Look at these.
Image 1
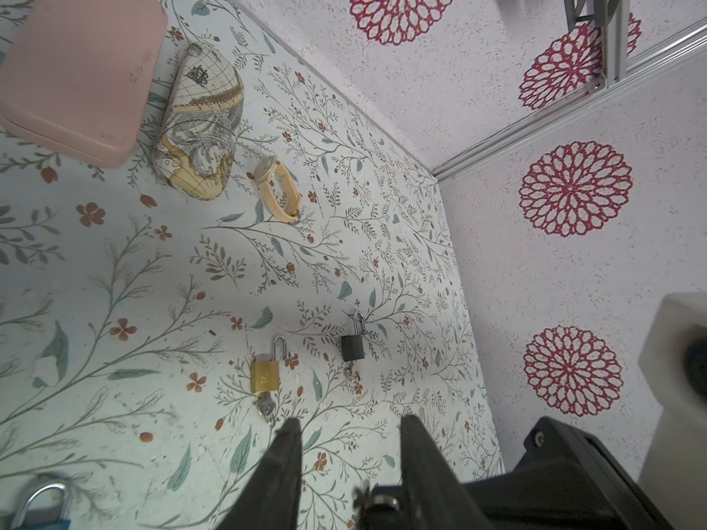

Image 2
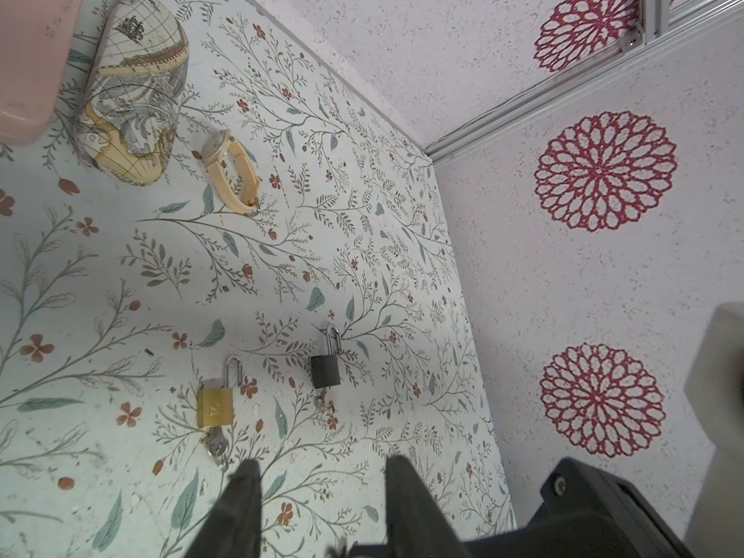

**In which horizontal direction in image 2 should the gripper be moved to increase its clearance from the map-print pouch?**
right

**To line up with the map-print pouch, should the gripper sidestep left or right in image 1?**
left

